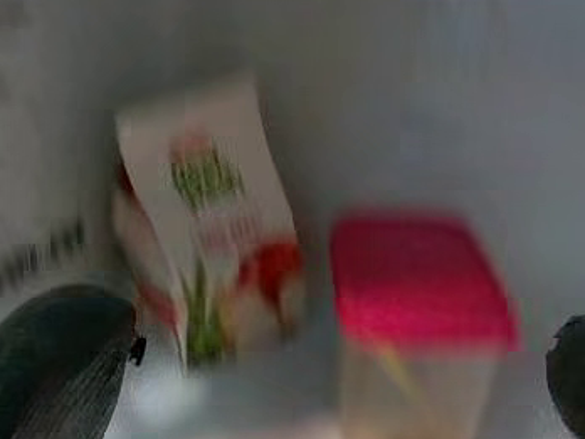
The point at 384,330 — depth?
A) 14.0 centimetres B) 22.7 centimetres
B
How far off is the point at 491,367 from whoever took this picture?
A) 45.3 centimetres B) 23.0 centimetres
B
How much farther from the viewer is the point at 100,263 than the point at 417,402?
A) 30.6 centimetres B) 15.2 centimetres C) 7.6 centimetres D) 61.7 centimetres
C
